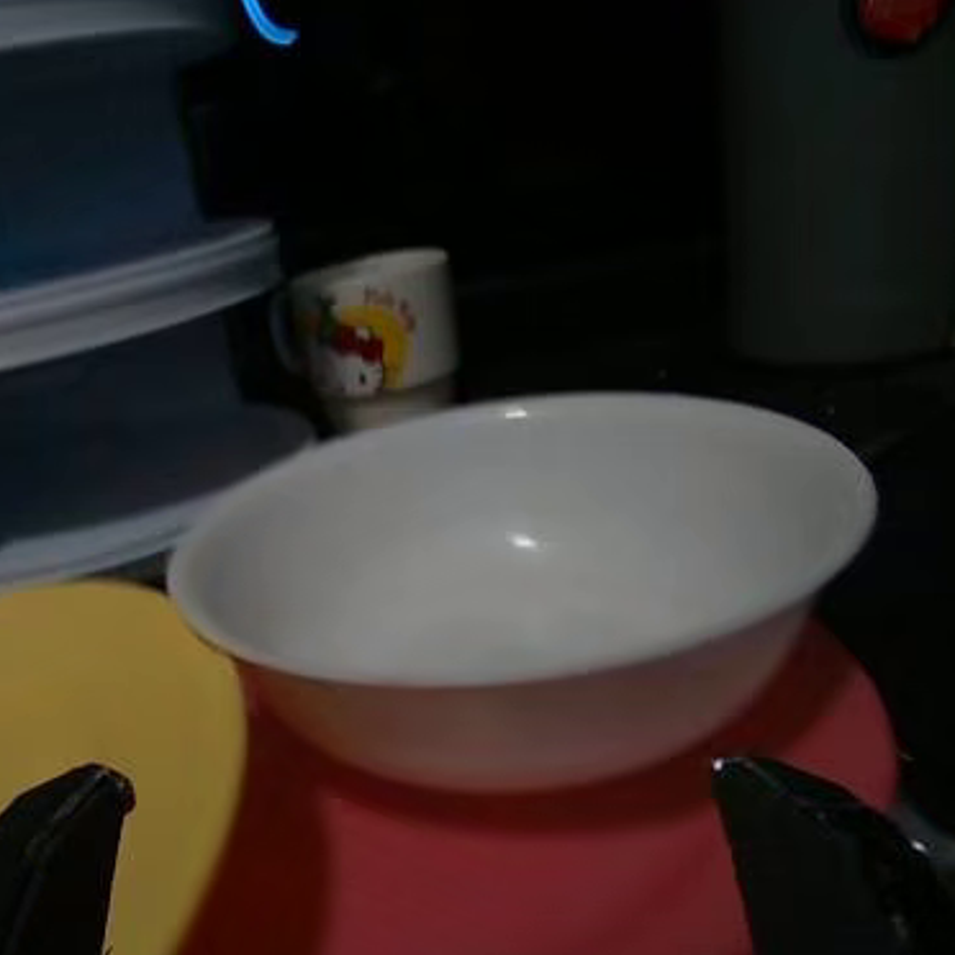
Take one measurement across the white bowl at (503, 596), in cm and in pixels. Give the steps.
Real size ≈ 12.8 cm
Opposite edges: (192, 626), (851, 563)
Size in the image = √((851 − 192)² + (626 − 563)²) = 662 px
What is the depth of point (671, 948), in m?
0.176
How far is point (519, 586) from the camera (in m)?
0.299
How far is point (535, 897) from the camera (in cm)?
20.2
